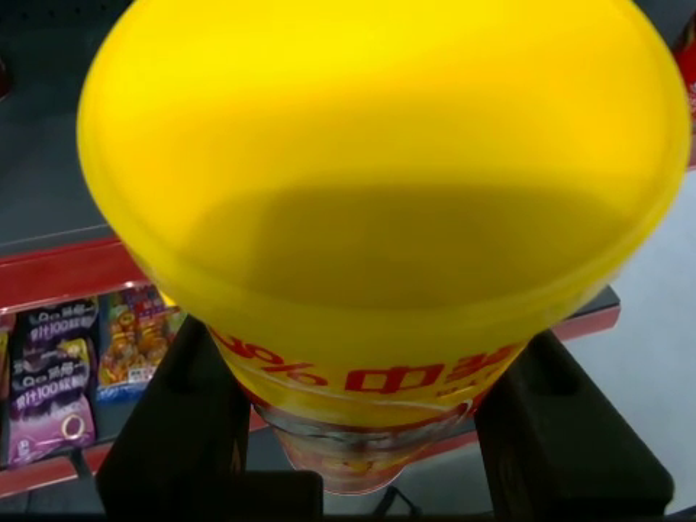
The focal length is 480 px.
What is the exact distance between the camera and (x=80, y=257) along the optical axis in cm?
30.9

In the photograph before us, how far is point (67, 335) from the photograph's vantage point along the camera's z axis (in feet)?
2.260

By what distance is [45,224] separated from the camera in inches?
12.41

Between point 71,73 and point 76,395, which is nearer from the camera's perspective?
point 71,73

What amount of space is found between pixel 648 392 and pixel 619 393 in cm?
8.0

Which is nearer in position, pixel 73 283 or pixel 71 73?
pixel 73 283

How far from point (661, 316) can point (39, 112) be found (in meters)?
1.591

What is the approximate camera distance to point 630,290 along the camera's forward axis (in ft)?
4.803

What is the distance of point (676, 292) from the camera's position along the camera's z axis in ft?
4.847

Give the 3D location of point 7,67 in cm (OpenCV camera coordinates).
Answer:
(-31.7, -18.0, 42.5)

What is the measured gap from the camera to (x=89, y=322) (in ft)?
2.301

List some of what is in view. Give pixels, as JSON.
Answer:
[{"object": "yellow lid", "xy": [386, 160]}]

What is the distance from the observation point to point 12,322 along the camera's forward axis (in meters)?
0.695

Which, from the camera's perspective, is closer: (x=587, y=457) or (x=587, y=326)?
(x=587, y=457)

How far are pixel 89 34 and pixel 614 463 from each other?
561mm

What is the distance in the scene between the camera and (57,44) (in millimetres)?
452

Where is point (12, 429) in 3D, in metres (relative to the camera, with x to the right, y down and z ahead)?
(-0.457, 0.230, 0.613)
